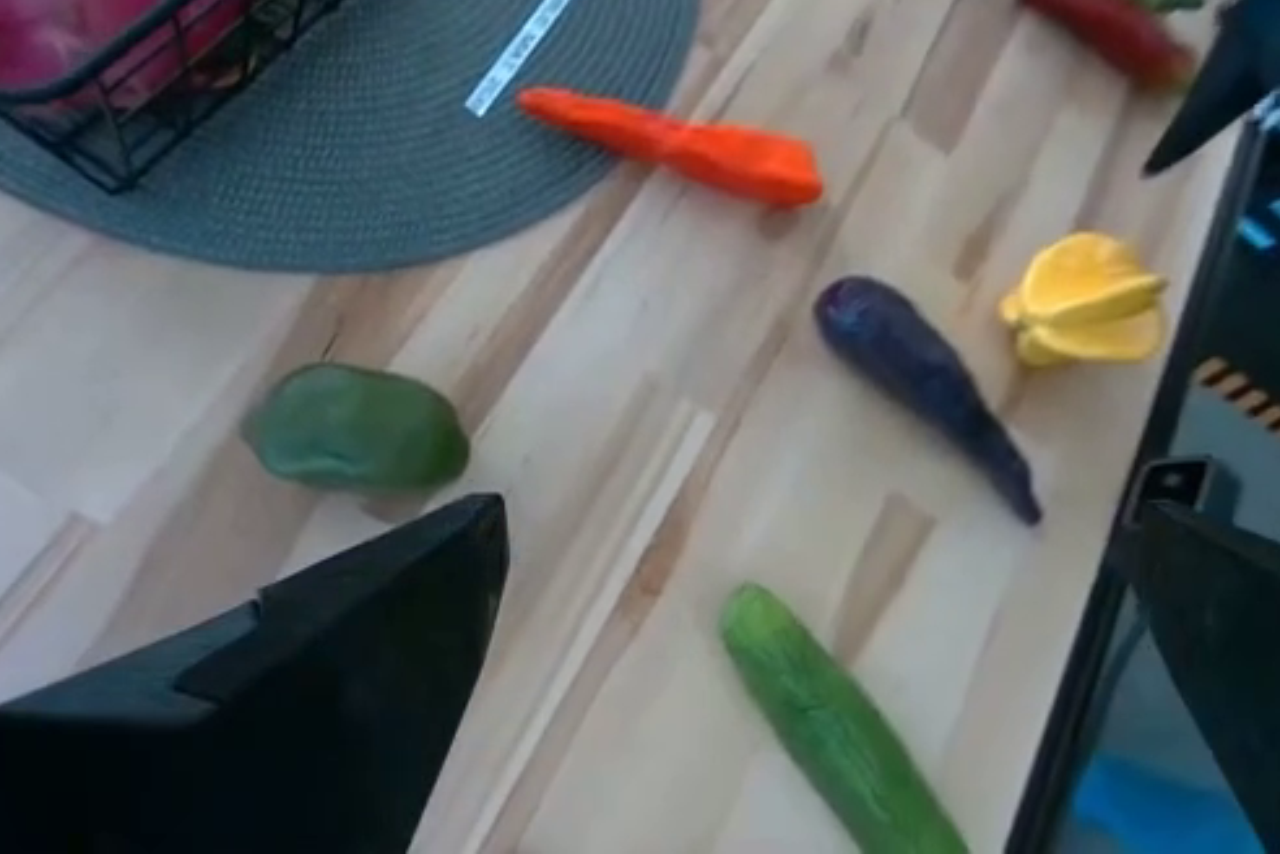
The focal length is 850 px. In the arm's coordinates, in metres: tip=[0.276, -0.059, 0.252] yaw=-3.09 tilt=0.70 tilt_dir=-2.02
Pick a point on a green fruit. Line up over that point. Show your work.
Green fruit: at (357, 428)
Where the gripper would land: (540, 589)
Offset right in the picture: about -0.073 m
Offset up in the picture: about 0.055 m
Picture right, in the arm's axes = (cos(yaw), sin(yaw)) = (cos(-3.09), sin(-3.09)) = (-0.999, -0.052)
Picture up, in the arm's axes = (-sin(yaw), cos(yaw)) = (0.052, -0.999)
Move = offset right * picture right + offset up * picture up = -0.073 * (-0.999, -0.052) + 0.055 * (0.052, -0.999) = (0.076, -0.051) m
New position = tip + move = (0.276, -0.059) + (0.076, -0.051) = (0.352, -0.110) m
Distance to move = sqrt(0.076^2 + (-0.051)^2) = 0.092 m
Already lined up (within 0.02 m)? 0.092 >= 0.02, so no
